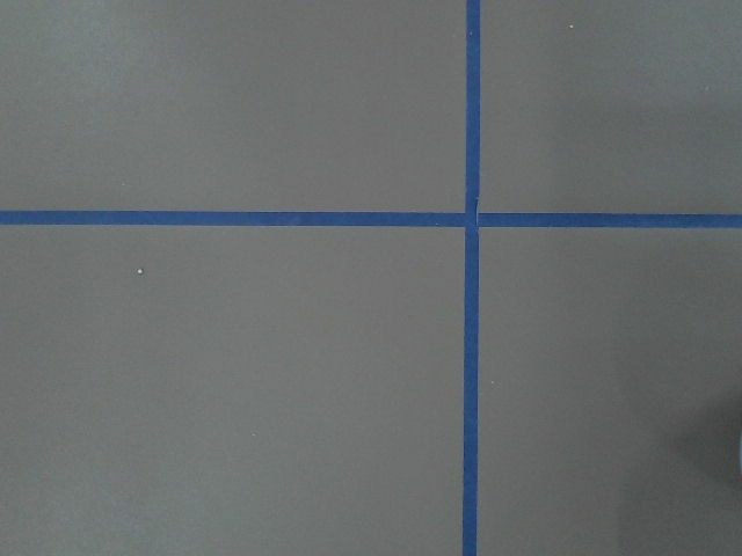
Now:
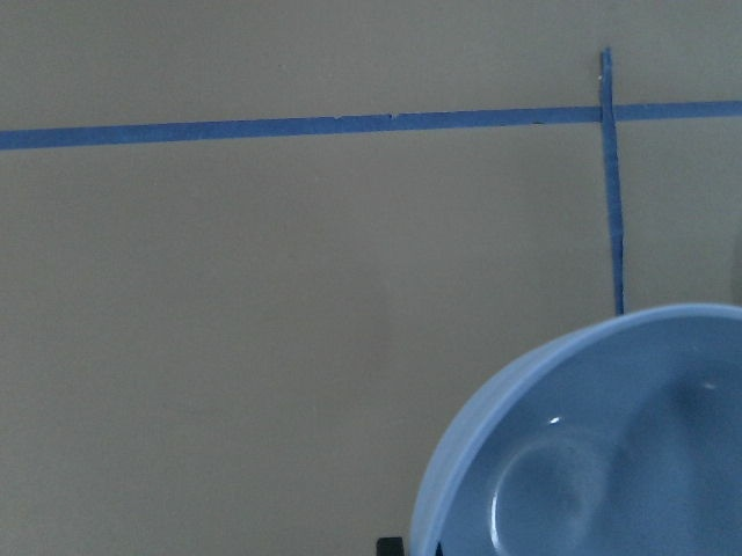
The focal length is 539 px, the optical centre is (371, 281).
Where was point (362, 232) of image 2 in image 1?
out of view
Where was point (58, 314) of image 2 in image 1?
[596, 347]
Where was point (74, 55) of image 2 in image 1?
[627, 151]
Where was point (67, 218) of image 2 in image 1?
[610, 275]
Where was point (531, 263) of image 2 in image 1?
out of view
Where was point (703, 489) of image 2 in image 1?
out of view
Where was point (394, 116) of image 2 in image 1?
out of view
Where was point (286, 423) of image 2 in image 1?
out of view
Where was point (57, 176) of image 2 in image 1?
[606, 243]
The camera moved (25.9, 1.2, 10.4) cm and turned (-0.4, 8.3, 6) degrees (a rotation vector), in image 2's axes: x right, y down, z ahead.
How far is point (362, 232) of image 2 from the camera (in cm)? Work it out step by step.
Match in image 1: out of view, so can't triangulate
Depth by eye: about 29.7 cm
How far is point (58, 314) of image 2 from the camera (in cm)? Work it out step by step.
Match in image 1: (596, 347)
Lens distortion: small
Corrected for the turn = (596, 347) rotated by (0.4, -8.3, -6) degrees = (514, 321)
Parallax in x = 514 - 58 = 456 px
Pixels from centre = 514 - 371 = 143 px
Depth = (focal length * move right - pixels from centre * move ahead) / parallax = (539 * 25.9 - 143 * 10.4) / 456 = (13960.1 - 1487.2) / 456 = 12472.9 / 456 = 27.4 cm
